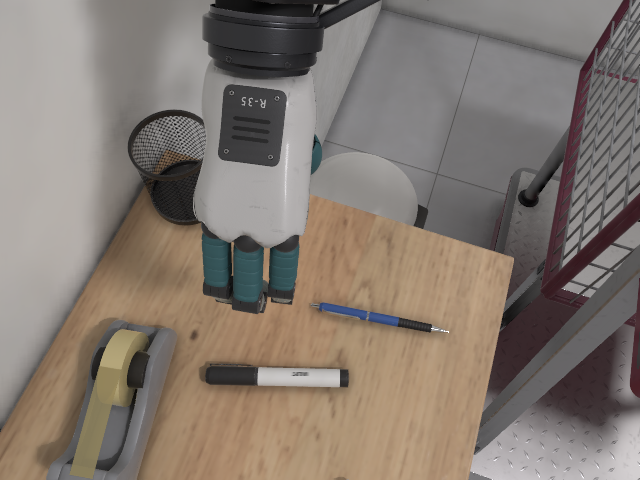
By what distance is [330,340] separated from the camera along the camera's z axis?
549 millimetres

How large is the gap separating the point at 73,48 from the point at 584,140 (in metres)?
0.832

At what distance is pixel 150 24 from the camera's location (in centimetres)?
54.0

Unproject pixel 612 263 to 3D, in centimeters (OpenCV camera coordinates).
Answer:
(48.6, 3.9, 90.9)

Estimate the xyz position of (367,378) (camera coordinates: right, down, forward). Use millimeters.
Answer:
(46, 135, 533)

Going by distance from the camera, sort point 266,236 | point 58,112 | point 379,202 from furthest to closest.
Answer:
point 379,202
point 58,112
point 266,236

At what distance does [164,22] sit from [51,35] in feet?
0.559

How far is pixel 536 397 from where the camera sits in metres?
0.852

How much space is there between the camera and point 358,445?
506 millimetres

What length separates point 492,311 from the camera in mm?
567

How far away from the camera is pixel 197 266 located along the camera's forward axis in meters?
0.582

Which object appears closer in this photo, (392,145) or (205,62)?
(205,62)

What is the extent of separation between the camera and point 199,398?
521 mm

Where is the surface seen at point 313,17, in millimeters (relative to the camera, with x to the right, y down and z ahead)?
(-3, -116, 284)

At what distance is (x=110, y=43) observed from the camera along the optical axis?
487 millimetres

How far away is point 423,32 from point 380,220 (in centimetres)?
144.5

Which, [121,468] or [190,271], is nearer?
[121,468]

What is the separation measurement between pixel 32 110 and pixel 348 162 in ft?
2.587

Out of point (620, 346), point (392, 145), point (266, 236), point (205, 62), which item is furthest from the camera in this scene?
point (392, 145)

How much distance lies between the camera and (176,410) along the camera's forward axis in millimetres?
516

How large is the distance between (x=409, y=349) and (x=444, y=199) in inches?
42.19

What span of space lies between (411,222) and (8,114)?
0.826m

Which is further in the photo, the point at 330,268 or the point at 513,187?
the point at 513,187
